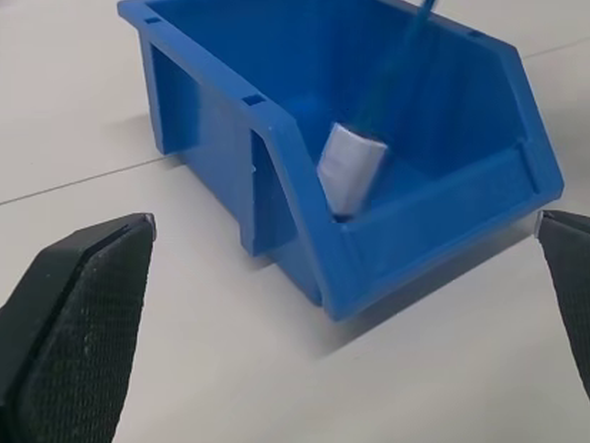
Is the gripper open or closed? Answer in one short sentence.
The gripper is open.
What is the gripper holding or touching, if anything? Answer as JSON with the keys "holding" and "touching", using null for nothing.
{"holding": null, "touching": null}
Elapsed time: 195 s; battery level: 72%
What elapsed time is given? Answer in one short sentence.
The elapsed time is 195 s.
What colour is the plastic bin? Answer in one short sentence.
The plastic bin is blue.
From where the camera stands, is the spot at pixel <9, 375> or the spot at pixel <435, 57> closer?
spot at pixel <9, 375>
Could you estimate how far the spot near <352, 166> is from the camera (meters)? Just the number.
0.259
